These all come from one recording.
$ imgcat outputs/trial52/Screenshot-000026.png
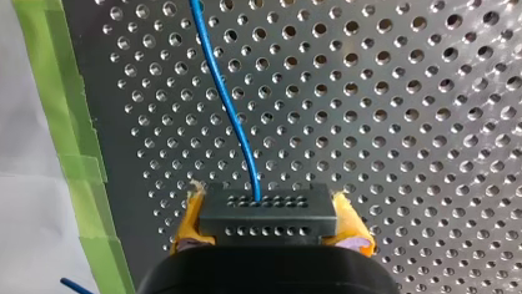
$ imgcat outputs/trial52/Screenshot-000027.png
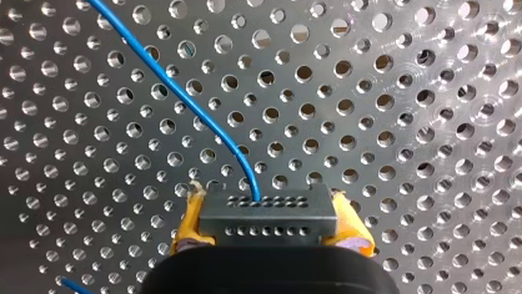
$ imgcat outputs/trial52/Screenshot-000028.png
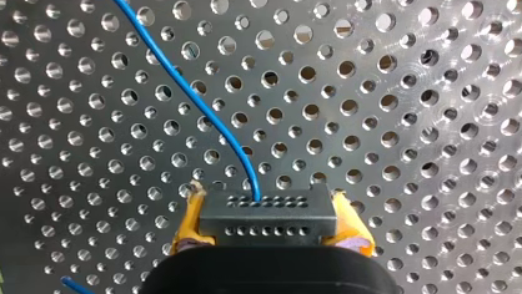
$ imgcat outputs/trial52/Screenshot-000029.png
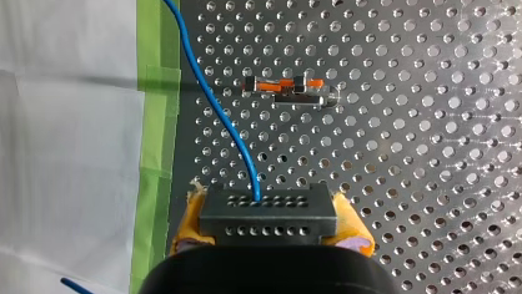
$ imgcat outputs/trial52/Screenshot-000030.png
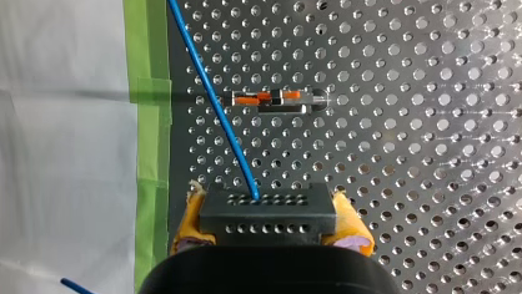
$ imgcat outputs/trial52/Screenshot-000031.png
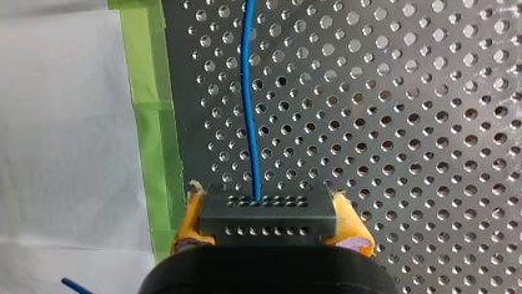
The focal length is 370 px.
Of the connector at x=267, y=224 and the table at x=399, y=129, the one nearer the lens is the connector.
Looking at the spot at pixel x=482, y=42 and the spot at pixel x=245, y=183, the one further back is the spot at pixel x=245, y=183.
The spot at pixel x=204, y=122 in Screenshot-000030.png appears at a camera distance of thirty-eight centimetres.
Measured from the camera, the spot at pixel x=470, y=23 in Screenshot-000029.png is thirty centimetres away.
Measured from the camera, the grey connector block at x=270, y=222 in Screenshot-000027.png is eleven centimetres away.
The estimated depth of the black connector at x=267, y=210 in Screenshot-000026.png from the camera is eleven centimetres.
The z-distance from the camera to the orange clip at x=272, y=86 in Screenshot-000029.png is nineteen centimetres.
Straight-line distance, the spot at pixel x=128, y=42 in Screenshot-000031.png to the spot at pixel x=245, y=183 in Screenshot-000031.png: sixteen centimetres.
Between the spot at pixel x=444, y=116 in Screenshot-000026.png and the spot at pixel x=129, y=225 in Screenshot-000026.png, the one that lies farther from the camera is the spot at pixel x=129, y=225 in Screenshot-000026.png.
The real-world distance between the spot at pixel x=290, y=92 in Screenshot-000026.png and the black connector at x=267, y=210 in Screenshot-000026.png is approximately seventeen centimetres.
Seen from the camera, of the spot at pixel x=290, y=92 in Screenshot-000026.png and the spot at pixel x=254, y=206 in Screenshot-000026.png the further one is the spot at pixel x=290, y=92 in Screenshot-000026.png.
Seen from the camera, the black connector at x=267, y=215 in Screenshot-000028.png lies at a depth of eleven centimetres.
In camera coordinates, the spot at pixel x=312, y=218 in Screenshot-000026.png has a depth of eleven centimetres.
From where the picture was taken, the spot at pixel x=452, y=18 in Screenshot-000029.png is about thirty centimetres away.
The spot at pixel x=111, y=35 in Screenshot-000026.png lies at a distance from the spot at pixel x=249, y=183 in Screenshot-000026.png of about fifteen centimetres.
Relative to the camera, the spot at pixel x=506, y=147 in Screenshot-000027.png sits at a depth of twenty centimetres.
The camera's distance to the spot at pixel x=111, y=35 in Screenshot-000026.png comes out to twenty-seven centimetres.
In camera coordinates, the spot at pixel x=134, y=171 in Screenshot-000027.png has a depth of twenty-three centimetres.
